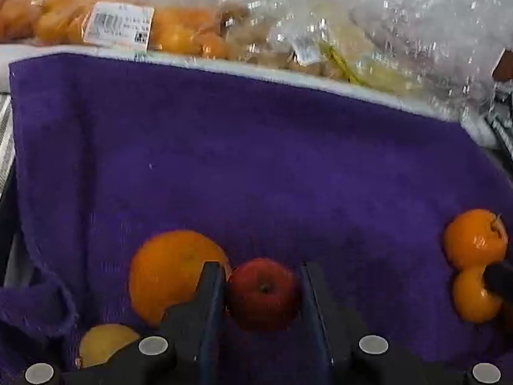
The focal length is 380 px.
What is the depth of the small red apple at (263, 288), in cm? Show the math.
Physical span ≈ 2.3 cm
Endpoints: (261, 331), (266, 258)
Span in pixels = √((266 - 261)² + (331 - 258)²) = 73 px
Depth = focal length · physical span / span in pixels = 380 · 2.3 / 73 = 12.0 cm
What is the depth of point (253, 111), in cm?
24.4
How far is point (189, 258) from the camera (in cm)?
13.2
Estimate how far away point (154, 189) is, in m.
0.189
